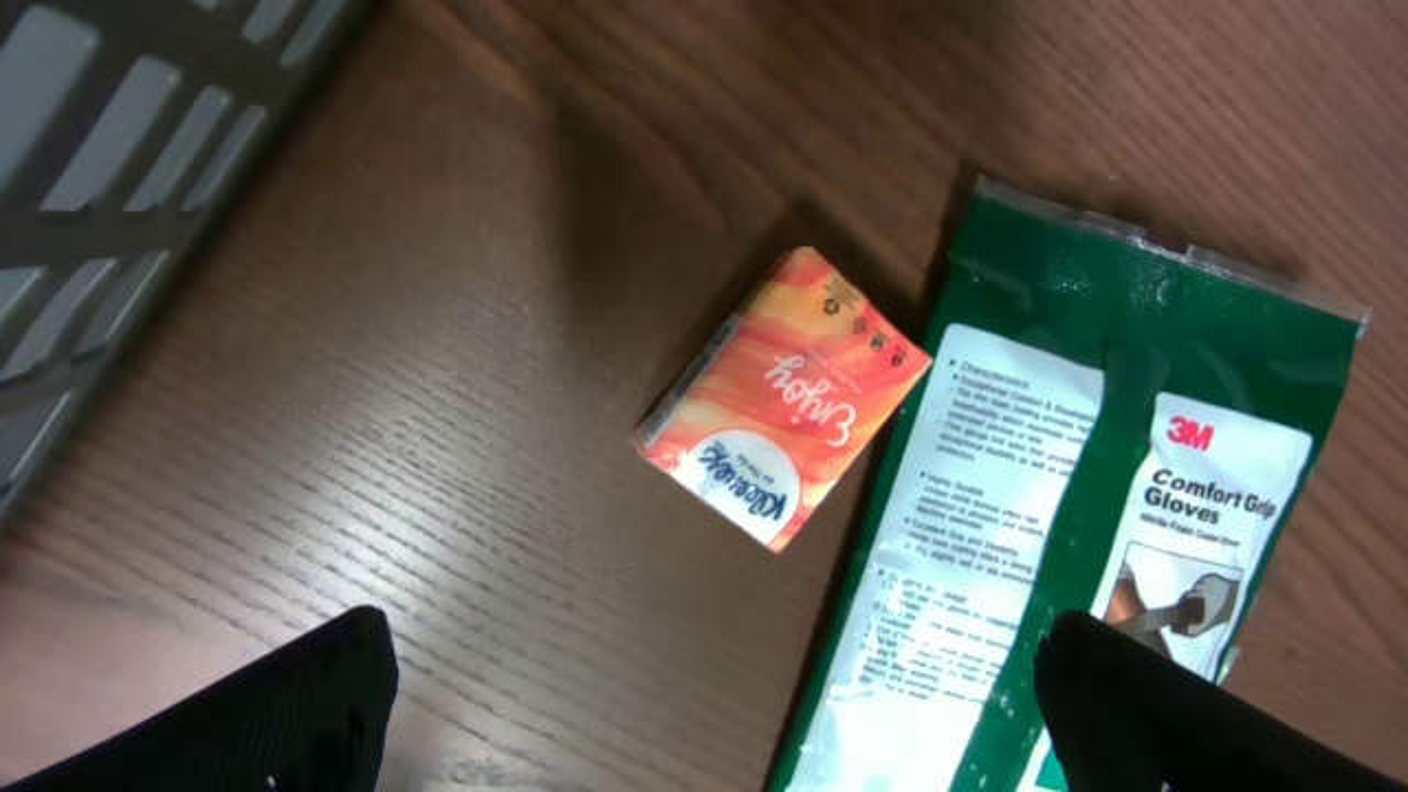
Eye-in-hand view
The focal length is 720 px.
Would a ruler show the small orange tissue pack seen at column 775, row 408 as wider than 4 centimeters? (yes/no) Yes
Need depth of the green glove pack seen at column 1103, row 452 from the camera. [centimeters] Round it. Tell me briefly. The green glove pack seen at column 1103, row 452 is at a depth of 22 centimeters.
